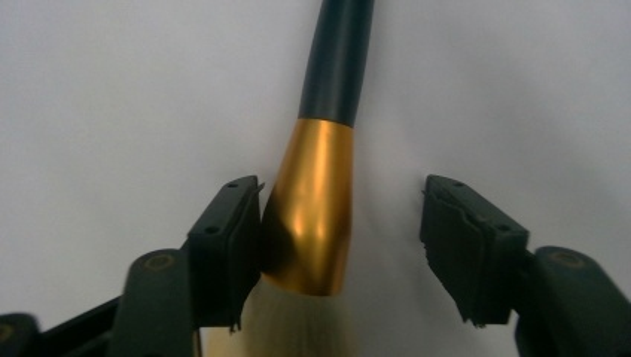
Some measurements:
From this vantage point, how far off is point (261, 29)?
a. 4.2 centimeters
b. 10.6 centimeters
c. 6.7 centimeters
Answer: b.
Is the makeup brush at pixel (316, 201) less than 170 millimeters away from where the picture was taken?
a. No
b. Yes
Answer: b.
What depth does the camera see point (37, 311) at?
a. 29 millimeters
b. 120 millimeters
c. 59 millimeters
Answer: b.
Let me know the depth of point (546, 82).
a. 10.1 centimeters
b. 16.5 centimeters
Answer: a.
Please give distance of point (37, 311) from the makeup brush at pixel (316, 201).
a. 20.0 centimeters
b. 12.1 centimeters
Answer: b.
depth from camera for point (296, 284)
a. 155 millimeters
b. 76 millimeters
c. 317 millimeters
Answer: b.
